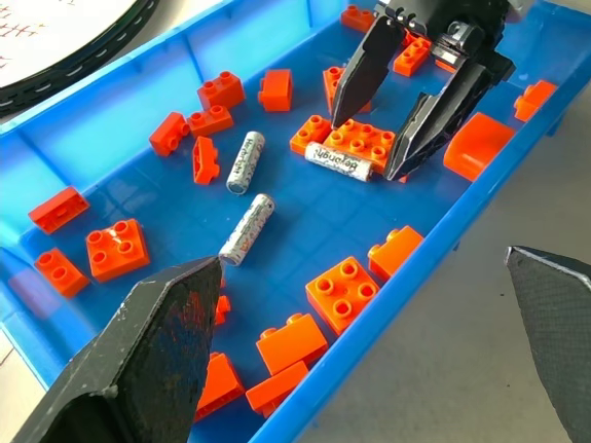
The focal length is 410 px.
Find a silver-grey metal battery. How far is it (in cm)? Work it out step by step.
Position in the image: (334, 159)
Endpoints: (305, 150), (371, 173)
Size in pixels = sqrt((371 - 305)**2 + (173 - 150)**2) = 70 px
True size ~ 4.4 cm
Distance from the camera = focal length * true size / size in pixels = 410 * 4.4 / 70 = 25.8 cm
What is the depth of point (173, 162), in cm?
26.5
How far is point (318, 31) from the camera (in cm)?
31.9
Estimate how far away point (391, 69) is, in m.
0.293
